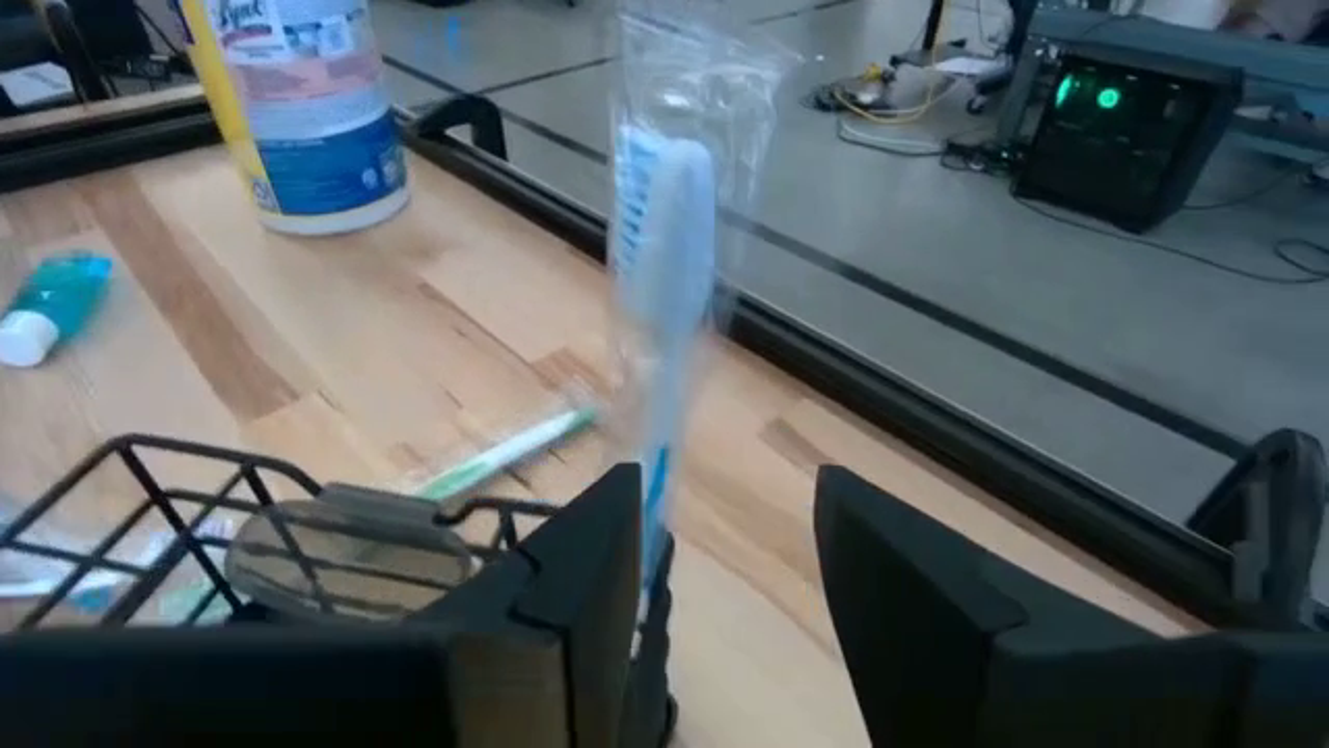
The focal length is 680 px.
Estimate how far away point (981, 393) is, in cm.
167.5
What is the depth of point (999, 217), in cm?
239.8
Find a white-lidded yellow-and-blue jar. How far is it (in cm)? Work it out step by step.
Position in the image: (312, 115)
Edges: (221, 127), (384, 87)
Size in pixels = sqrt((384 - 221)^2 + (127 - 87)^2) = 168 px
True size ≈ 10.2 cm
Depth = focal length * true size / size in pixels = 680 * 10.2 / 168 = 41.3 cm
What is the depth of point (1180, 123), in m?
2.15
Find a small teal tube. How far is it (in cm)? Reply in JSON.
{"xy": [52, 302], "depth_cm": 37.1}
